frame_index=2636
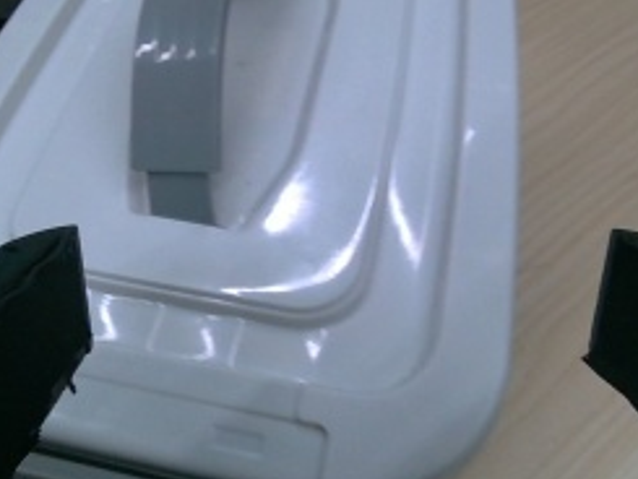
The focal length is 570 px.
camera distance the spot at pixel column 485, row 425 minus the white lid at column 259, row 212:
-2 cm.
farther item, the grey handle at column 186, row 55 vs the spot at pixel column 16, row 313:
The grey handle at column 186, row 55.
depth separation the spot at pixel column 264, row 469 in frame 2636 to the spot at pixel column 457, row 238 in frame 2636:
3 cm.
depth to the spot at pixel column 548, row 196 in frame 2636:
32 cm.
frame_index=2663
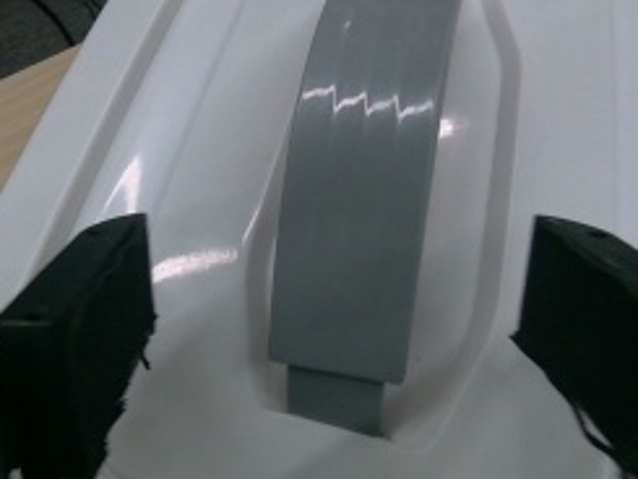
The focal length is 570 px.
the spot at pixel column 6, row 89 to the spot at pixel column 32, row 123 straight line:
3 cm.
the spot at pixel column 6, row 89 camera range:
30 cm.
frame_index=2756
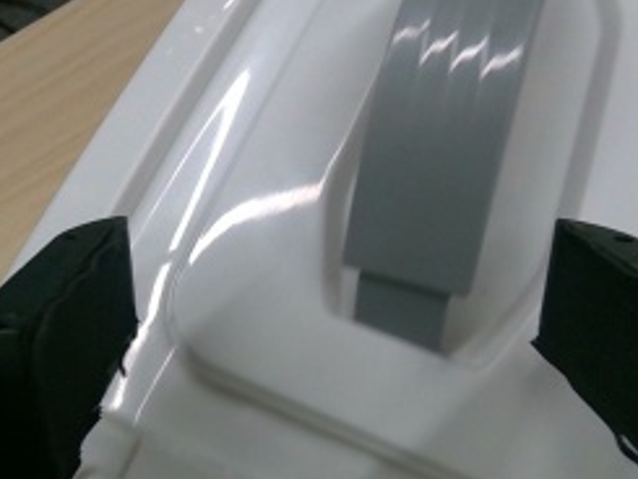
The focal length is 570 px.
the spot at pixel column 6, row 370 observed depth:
6 cm.
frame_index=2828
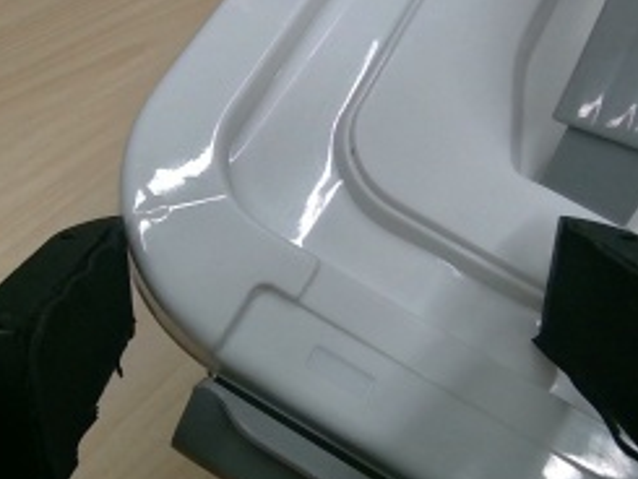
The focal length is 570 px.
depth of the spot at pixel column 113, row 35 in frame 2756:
33 cm.
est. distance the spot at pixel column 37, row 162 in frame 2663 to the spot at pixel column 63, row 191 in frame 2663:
1 cm.
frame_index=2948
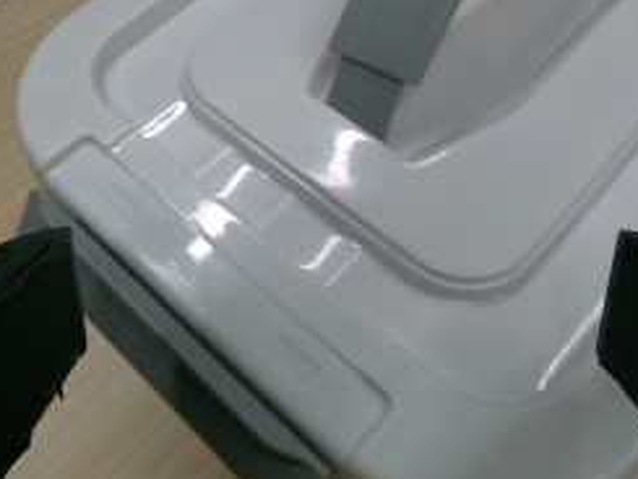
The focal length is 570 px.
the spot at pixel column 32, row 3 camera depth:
35 cm.
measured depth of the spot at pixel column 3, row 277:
7 cm.
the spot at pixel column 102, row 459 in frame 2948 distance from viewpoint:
22 cm.
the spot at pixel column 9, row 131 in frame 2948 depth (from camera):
30 cm.
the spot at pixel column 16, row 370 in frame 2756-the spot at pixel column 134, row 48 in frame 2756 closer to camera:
The spot at pixel column 16, row 370 in frame 2756.
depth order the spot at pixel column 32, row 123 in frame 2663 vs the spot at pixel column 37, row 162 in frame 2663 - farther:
The spot at pixel column 32, row 123 in frame 2663.
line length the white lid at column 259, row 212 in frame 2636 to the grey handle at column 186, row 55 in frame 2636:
5 cm.
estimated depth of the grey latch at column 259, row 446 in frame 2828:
9 cm.
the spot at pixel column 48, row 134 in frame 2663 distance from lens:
14 cm.
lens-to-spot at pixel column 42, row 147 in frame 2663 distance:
14 cm.
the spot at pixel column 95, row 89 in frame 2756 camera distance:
31 cm.
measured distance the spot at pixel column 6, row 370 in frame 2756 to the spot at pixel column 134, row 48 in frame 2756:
30 cm.
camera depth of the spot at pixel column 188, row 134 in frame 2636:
15 cm.
